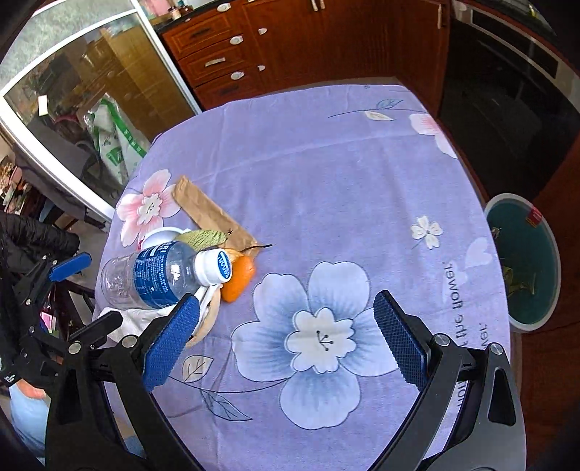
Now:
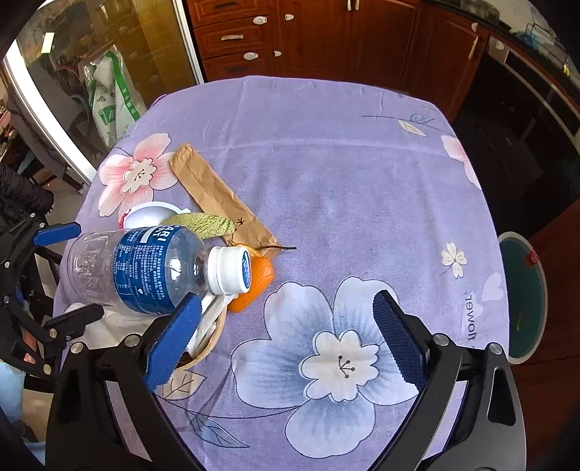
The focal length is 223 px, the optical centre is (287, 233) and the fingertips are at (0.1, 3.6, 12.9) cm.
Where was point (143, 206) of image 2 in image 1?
[155, 232]
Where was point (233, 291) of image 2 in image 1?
[216, 281]
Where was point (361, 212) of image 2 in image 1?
[328, 205]
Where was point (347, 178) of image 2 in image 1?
[314, 178]
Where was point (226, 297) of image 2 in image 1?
[212, 287]
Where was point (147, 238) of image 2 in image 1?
[154, 252]
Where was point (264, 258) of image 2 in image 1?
[246, 256]
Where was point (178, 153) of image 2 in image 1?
[178, 184]
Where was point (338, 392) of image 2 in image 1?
[320, 364]
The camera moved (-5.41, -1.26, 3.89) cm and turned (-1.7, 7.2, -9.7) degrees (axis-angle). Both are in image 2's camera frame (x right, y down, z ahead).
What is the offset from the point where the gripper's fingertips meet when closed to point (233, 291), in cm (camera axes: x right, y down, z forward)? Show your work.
Match in image 1: (216, 281)
Lens distortion: small
Without the rotation = (216, 281) rotated by (1.7, -7.2, 9.7) degrees = (177, 261)
Disparity in x = 177 - 233 = -56 px
Pixels from centre = 177 - 287 = -110 px
Depth = (focal length * move right - pixels from centre * move ahead) / disparity = (223 * (-5.41) - (-110) * 3.89) / (-56) = (-1206.43 - (-427.9)) / (-56) = -778.53 / (-56) = 13.9 cm
Right of the camera ≈ -3.5 cm
Down from the camera ≈ 3.8 cm
Offset = (right, down, depth) - fingertips = (-3.5, 3.8, 13.9) - (0.1, 3.6, 12.9) = (-3.6, 0.2, 1.0) cm
Between the fingers? maybe
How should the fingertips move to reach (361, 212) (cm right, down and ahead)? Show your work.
Match in image 1: (328, 205)
Lens distortion: small
Without the rotation = (328, 205) rotated by (1.7, -7.2, 9.7) degrees = (304, 204)
Disparity in x = 304 - 361 = -57 px
Pixels from centre = 304 - 287 = 17 px
Depth = (focal length * move right - pixels from centre * move ahead) / disparity = (223 * (-5.41) - 17 * 3.89) / (-57) = (-1206.43 - 66.13) / (-57) = -1272.56 / (-57) = 22.3 cm
Right of the camera ≈ 7.7 cm
Down from the camera ≈ -2.2 cm
Offset = (right, down, depth) - fingertips = (7.7, -2.2, 22.3) - (0.1, 3.6, 12.9) = (7.6, -5.8, 9.4) cm
Between the fingers? no
